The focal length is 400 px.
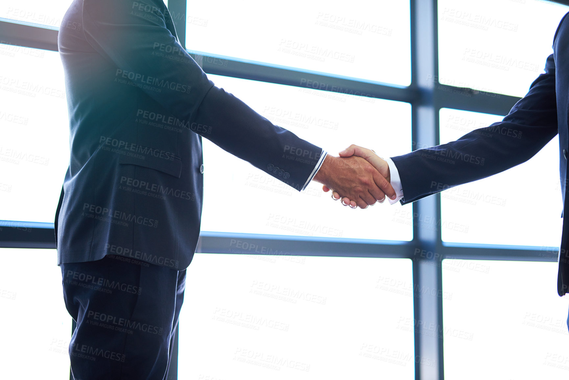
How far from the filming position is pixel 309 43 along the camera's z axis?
83.6 inches

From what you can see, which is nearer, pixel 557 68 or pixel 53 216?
pixel 557 68

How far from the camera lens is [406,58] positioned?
7.66 feet

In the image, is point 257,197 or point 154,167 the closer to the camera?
point 154,167

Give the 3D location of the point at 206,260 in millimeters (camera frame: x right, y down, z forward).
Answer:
(-358, 325, 1856)

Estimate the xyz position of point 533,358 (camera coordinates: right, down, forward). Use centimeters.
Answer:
(150, 101, 244)

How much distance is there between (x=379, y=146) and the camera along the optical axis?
2.26 meters

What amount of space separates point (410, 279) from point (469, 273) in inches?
15.1

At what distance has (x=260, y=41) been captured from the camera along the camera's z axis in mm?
2025

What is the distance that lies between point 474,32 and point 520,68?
0.43 meters

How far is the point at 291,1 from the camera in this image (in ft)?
7.00

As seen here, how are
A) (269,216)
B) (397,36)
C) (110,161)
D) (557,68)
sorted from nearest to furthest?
(110,161) → (557,68) → (269,216) → (397,36)

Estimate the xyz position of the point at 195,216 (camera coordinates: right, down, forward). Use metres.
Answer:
(-0.25, 0.07, 1.13)

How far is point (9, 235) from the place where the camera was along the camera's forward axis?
1512 millimetres

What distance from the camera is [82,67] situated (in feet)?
3.67

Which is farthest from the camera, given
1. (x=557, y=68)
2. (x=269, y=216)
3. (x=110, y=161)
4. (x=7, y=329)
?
(x=269, y=216)

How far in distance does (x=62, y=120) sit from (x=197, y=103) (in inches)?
33.7

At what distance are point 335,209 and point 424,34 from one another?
1139 mm

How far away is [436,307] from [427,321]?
0.32ft

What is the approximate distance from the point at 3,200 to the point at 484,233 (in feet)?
7.89

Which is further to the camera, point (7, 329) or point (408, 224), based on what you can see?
point (408, 224)

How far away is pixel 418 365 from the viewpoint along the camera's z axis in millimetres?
2170

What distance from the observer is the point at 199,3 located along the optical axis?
6.24ft
